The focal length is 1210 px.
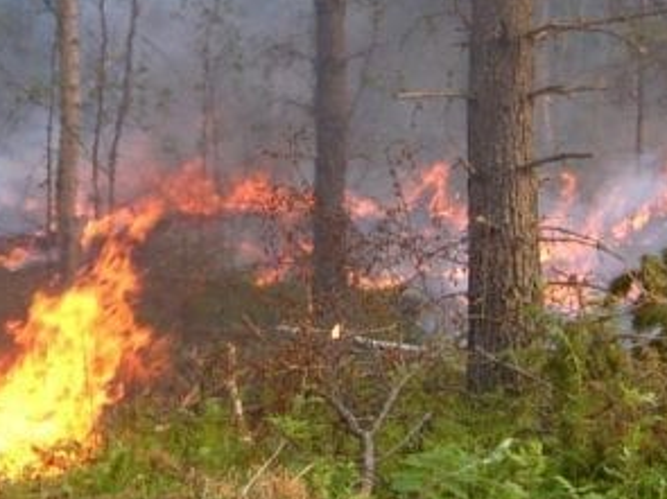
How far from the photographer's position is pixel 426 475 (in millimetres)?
5795

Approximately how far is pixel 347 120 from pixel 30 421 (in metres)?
6.61

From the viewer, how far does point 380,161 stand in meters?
22.1

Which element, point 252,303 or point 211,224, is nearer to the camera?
point 252,303

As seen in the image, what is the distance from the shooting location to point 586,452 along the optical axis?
6.05m

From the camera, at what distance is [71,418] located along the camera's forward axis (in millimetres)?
7239

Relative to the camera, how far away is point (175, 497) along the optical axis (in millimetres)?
5632

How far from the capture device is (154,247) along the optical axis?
43.5ft

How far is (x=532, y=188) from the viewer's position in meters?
7.78

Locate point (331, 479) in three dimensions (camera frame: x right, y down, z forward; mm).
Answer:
(-21, 1144, 6101)

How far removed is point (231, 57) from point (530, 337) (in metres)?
16.8

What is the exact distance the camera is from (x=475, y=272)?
7805mm

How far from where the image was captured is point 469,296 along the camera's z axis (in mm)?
7800

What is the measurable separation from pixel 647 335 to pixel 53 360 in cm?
361

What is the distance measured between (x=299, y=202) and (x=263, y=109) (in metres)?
10.1

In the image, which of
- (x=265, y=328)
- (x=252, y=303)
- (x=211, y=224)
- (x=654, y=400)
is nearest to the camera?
(x=654, y=400)

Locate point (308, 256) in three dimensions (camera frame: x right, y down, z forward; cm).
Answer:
(-25, 6, 1172)

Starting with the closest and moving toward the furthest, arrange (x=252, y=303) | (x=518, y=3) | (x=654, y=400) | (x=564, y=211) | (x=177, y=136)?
(x=654, y=400), (x=518, y=3), (x=252, y=303), (x=564, y=211), (x=177, y=136)

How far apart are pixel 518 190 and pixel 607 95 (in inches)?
741

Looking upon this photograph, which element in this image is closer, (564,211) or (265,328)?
(265,328)

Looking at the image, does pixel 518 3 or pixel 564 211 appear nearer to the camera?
pixel 518 3

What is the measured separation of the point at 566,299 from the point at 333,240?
2827 millimetres

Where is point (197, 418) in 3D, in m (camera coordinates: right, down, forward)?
(-0.84, 1.04, 7.41)
